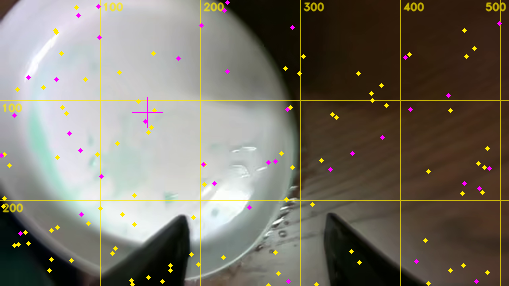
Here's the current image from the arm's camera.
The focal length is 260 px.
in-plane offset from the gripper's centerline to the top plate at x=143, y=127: Left by 7.1 cm and up by 1.0 cm.
